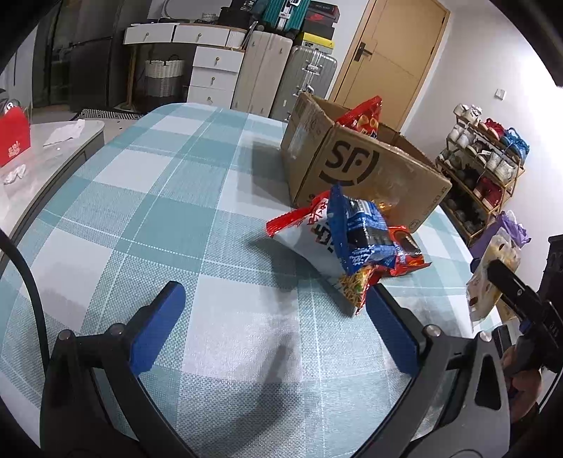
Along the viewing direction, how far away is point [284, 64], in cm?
150.3
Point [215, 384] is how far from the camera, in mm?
120
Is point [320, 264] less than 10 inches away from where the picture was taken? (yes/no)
yes
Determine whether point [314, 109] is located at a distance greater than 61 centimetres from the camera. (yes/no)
no
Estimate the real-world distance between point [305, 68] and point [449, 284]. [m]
1.985
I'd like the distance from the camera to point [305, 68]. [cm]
155.0
